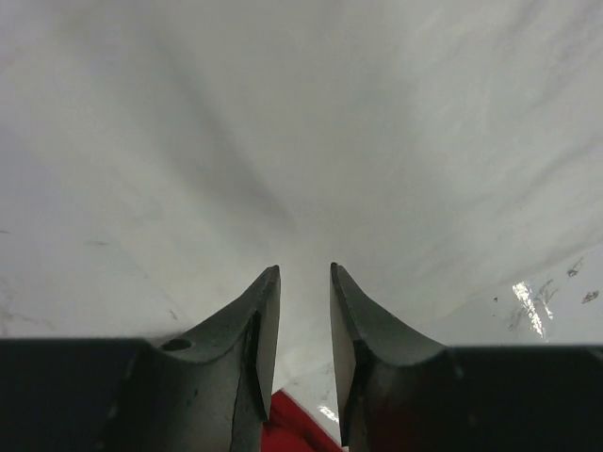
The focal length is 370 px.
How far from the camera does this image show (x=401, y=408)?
0.050m

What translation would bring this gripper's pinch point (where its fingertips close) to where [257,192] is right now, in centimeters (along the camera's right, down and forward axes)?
(-2.2, -3.6, 3.0)

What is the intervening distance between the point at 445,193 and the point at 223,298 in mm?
131

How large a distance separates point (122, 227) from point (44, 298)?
66mm

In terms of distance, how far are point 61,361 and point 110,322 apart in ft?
0.663

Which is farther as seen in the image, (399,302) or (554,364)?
(399,302)

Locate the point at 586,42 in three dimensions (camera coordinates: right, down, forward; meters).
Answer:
(0.120, -0.080, 0.158)

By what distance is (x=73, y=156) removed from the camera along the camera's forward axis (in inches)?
6.56

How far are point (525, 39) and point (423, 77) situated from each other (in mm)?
45

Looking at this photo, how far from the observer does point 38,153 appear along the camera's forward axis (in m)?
0.165

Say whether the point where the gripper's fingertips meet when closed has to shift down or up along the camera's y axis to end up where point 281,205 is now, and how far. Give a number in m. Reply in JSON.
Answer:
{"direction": "up", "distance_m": 0.029}

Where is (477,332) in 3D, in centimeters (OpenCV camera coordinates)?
(10.6, 6.6, 22.9)

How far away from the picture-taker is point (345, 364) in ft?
0.309

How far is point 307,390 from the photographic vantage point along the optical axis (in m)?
0.243

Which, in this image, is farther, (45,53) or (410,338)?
(45,53)

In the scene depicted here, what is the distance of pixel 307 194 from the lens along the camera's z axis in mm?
182

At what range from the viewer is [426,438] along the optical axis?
1.64 inches

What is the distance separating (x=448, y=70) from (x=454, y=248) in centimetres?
9.2

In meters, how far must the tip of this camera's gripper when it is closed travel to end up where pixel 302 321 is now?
0.077

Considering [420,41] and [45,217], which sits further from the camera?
[45,217]

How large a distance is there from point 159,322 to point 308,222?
0.105 metres

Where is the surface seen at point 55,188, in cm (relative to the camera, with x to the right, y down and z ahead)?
(-11.9, -1.8, 17.3)

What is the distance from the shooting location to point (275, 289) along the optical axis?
125 mm

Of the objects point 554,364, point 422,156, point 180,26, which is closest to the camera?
point 554,364

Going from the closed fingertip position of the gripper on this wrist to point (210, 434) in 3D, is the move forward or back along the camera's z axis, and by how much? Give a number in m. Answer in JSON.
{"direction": "back", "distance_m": 0.091}

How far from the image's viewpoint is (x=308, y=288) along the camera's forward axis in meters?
0.206

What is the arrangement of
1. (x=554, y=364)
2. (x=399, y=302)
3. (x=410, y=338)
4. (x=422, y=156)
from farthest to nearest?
(x=399, y=302), (x=422, y=156), (x=410, y=338), (x=554, y=364)
